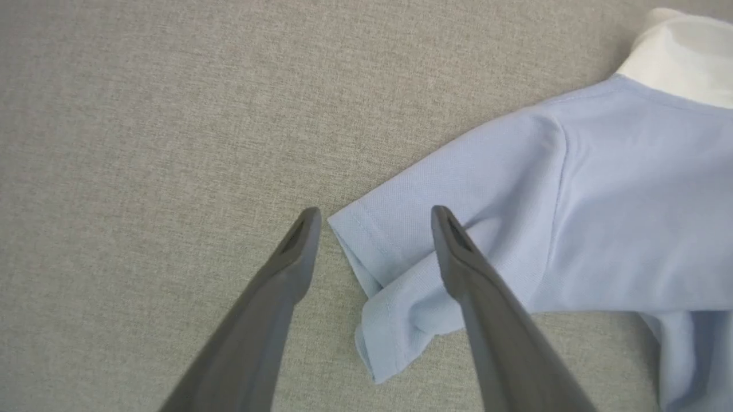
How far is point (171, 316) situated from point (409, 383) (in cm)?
13.8

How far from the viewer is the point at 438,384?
15.8cm

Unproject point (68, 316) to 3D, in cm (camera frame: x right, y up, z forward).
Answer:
(-16.7, -6.8, 14.5)

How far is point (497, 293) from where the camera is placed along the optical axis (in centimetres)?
6.9

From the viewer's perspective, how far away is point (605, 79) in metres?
0.176

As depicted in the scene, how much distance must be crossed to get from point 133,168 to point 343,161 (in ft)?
0.387

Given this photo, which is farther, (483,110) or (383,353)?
(483,110)

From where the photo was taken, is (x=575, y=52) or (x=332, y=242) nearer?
(x=332, y=242)

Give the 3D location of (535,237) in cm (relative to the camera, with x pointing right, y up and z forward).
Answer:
(8.5, -2.2, 13.8)

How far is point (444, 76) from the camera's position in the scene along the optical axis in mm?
167

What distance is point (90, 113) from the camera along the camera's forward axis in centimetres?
15.6

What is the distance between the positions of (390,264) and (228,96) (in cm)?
13.2

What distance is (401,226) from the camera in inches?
5.99

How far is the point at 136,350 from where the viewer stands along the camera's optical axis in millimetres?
147

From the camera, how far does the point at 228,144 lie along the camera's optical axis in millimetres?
155

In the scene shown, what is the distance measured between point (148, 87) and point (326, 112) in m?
0.106

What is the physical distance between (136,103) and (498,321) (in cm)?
20.6

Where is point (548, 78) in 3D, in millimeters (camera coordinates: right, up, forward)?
(115, 73, 172)

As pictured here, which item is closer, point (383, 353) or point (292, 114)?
point (383, 353)

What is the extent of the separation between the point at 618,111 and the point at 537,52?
0.060 m

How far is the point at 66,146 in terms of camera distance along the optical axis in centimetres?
15.3
